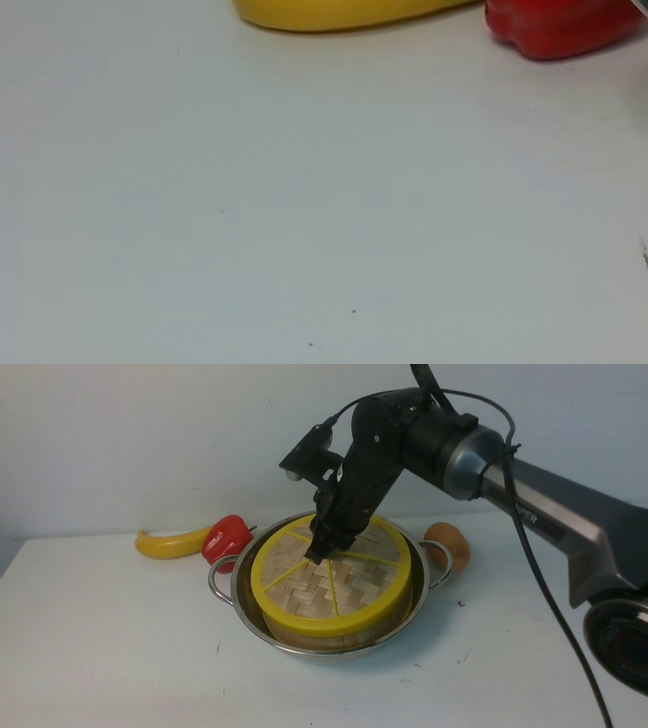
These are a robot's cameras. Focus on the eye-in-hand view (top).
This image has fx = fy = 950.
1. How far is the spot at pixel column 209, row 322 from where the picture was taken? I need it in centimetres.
32.4 cm.
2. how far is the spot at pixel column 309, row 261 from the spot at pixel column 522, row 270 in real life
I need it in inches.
3.0 in.
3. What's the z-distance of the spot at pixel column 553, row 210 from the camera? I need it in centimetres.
36.5 cm.
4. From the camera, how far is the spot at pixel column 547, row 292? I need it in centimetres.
32.8 cm.
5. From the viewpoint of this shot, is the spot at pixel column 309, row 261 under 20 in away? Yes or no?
Yes.
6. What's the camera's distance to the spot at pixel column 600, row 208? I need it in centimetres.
36.4 cm.
